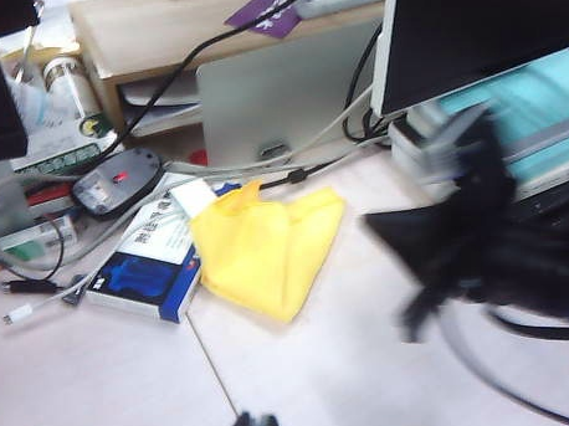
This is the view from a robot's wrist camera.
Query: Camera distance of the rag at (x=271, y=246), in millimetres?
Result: Looks like 599 mm.
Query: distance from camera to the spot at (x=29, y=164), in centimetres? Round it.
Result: It's roughly 64 cm from the lens.
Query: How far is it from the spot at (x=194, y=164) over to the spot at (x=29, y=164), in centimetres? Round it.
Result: My estimate is 18 cm.
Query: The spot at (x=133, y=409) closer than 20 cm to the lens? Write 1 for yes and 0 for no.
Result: 0
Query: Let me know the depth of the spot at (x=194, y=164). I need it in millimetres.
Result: I'd estimate 698 mm.
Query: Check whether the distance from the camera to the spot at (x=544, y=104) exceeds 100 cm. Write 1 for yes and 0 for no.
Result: 0
